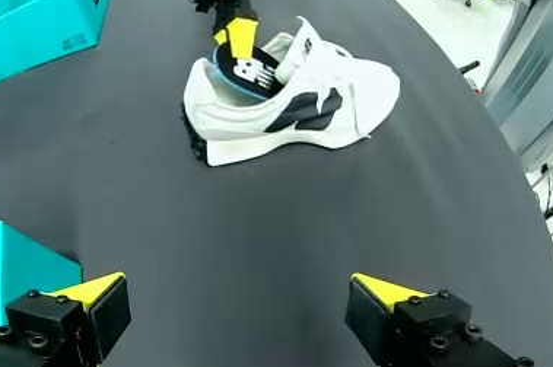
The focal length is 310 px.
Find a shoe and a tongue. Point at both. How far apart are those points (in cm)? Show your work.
Shoe: pixel (337, 96), depth ≈ 33.9 cm
Tongue: pixel (308, 40), depth ≈ 29.8 cm
Difference in the image plane ≈ 6.6 cm
Depth difference = 33.9 - 29.8 = 4.1 cm
Distance = √(difference in the image plane² + depth difference²) = √(6.6² + 4.1²) = 7.8 cm
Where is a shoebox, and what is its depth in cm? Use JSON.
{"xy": [26, 25], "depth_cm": 42.1}
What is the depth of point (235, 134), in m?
0.349
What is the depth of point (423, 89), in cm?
42.8
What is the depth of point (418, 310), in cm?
6.4
